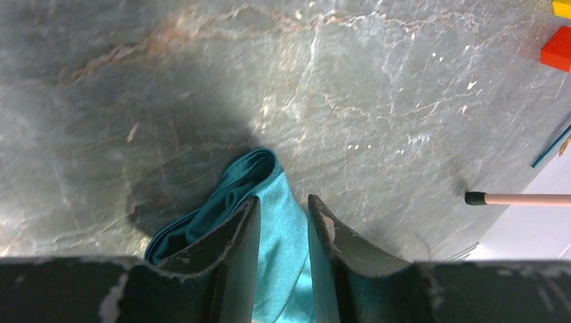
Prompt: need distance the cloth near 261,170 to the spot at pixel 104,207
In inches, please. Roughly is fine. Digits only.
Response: 3

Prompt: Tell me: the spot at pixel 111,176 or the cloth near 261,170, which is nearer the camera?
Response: spot at pixel 111,176

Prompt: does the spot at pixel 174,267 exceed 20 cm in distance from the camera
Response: nope

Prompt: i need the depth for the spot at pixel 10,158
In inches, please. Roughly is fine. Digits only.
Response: 4

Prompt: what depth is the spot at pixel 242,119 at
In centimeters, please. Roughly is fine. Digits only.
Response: 14

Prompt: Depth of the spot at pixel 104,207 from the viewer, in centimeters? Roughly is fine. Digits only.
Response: 12

